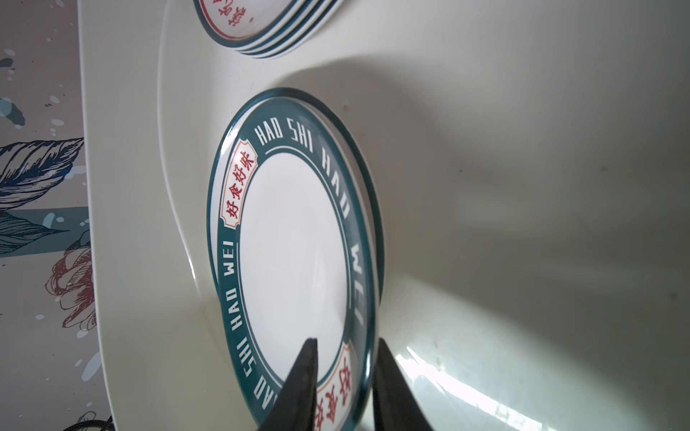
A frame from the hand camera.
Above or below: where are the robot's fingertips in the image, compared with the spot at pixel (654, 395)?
above
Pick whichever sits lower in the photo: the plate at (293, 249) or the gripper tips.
the gripper tips
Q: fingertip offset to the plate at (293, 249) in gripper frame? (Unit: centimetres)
left 2.9, up 0.1, forward 6.3
